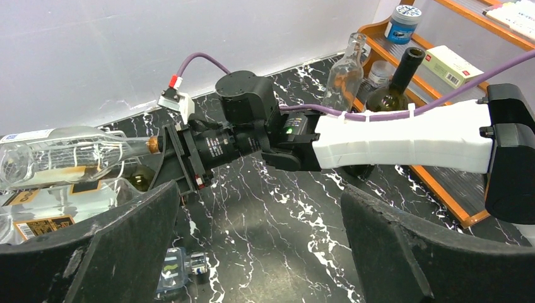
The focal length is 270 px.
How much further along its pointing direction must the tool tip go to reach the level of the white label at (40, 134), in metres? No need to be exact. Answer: around 0.21 metres
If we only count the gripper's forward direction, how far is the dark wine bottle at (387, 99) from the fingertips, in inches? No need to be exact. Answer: around 11 inches
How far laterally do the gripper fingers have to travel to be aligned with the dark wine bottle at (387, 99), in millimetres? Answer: 216 millimetres to the right
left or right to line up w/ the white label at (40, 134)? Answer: left
